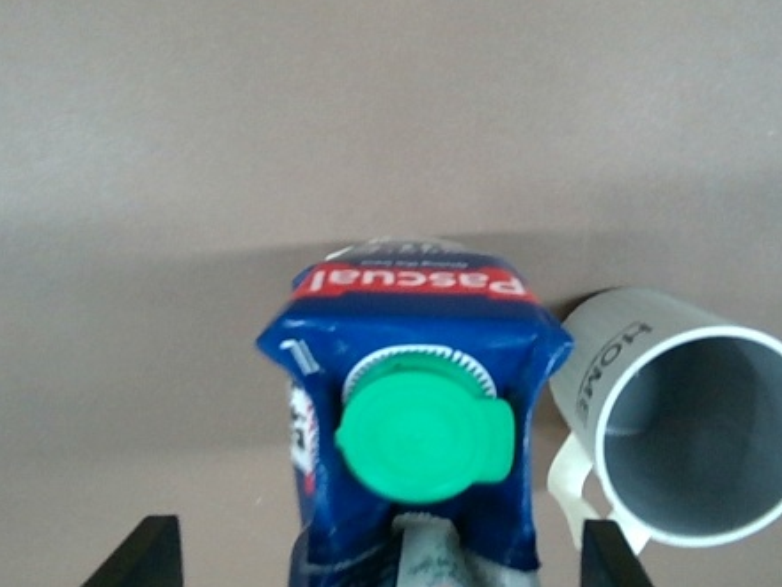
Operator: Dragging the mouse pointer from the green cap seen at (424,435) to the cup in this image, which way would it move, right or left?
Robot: right
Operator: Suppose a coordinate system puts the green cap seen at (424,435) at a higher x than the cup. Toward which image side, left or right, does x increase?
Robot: left
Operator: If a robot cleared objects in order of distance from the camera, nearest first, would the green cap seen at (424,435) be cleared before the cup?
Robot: yes
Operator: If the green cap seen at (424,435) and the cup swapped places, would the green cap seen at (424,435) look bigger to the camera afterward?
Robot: no
